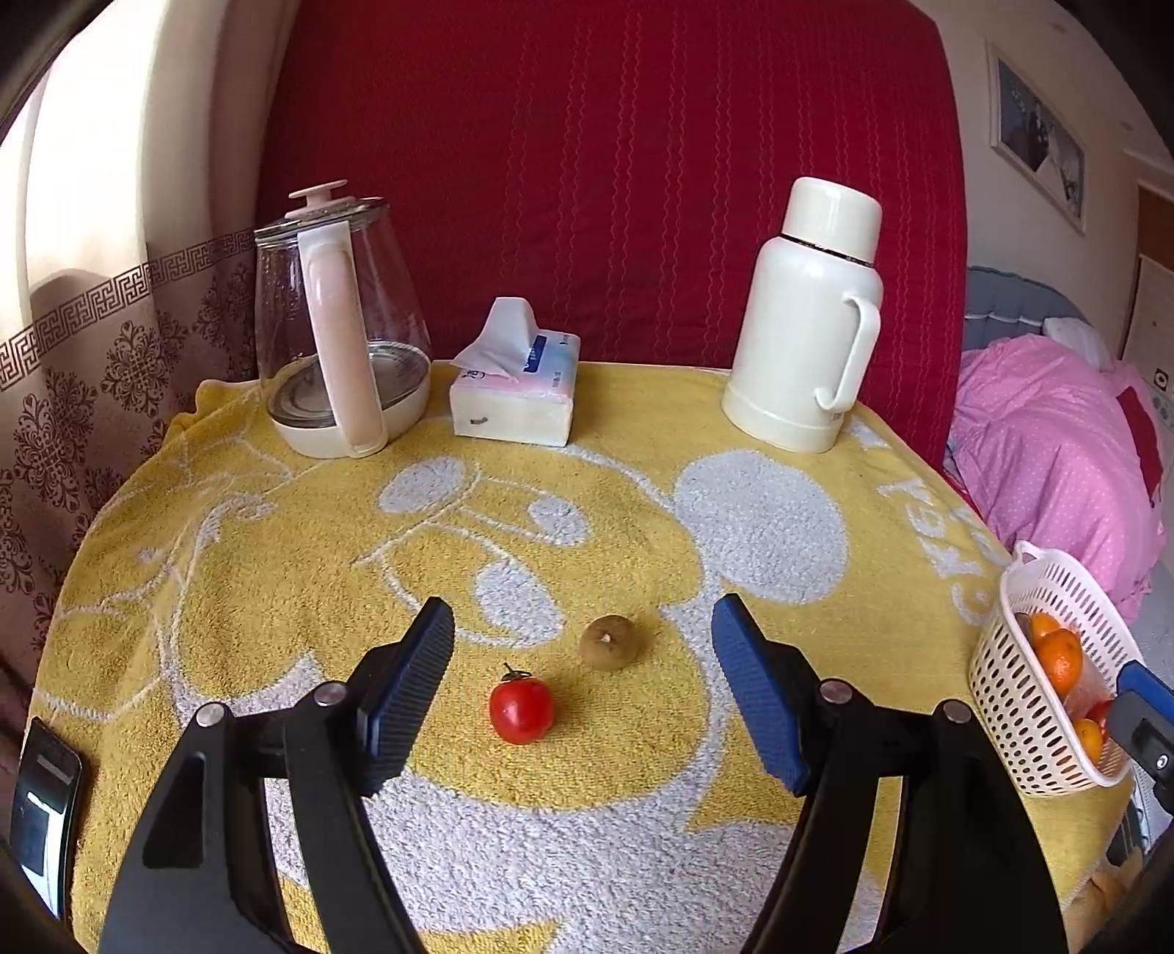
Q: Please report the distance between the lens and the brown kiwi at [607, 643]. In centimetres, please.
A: Approximately 19.2 centimetres.
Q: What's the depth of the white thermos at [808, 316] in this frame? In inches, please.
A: Approximately 12.4 inches.
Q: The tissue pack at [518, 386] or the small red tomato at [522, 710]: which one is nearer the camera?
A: The small red tomato.
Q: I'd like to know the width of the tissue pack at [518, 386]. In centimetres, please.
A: Approximately 9.5 centimetres.
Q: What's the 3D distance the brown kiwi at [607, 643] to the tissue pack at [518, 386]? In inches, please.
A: Approximately 7.9 inches.
